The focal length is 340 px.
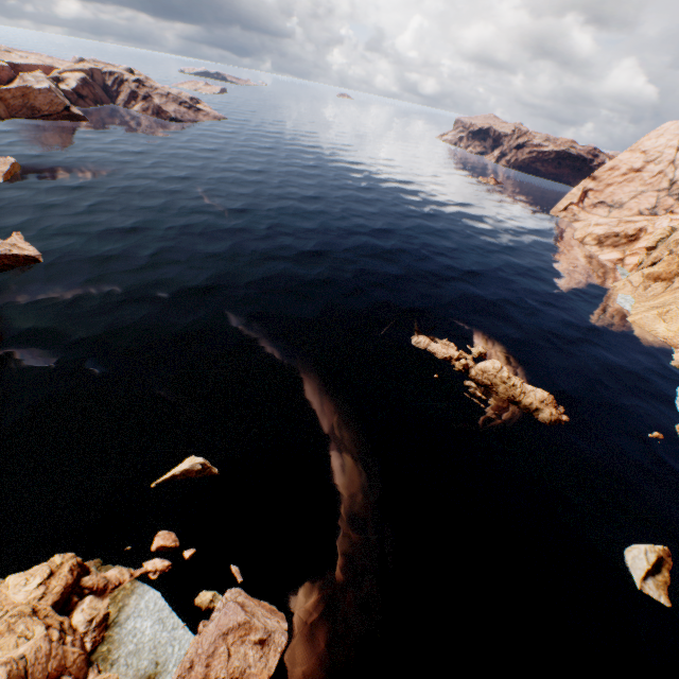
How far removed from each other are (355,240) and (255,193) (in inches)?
1061

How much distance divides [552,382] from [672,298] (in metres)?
34.5

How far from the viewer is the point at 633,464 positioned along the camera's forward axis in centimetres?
3198

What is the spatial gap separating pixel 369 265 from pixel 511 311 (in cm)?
2278

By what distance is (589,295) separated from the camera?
2370 inches

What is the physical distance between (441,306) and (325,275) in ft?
57.6

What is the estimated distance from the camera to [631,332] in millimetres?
52062

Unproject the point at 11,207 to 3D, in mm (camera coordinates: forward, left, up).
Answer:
(50656, 48994, 19708)

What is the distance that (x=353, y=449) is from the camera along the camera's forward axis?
92.9 ft

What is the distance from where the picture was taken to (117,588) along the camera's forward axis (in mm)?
18859

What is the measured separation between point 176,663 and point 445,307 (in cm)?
4461

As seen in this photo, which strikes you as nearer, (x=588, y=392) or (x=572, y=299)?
(x=588, y=392)

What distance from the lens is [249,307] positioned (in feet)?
135

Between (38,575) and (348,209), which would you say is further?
(348,209)

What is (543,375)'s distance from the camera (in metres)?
40.2

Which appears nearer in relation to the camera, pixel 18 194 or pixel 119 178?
pixel 18 194

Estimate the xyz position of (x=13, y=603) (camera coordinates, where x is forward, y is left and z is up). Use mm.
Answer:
(16172, 15540, -12558)

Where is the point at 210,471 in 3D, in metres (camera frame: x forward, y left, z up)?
(24.61, 9.34, -9.57)

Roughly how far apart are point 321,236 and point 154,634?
5563 cm

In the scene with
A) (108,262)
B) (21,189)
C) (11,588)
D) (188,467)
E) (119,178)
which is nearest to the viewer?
(11,588)

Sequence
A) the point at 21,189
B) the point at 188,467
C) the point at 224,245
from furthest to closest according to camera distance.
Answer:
1. the point at 21,189
2. the point at 224,245
3. the point at 188,467

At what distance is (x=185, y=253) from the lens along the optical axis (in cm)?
4862

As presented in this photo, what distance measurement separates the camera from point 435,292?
170ft
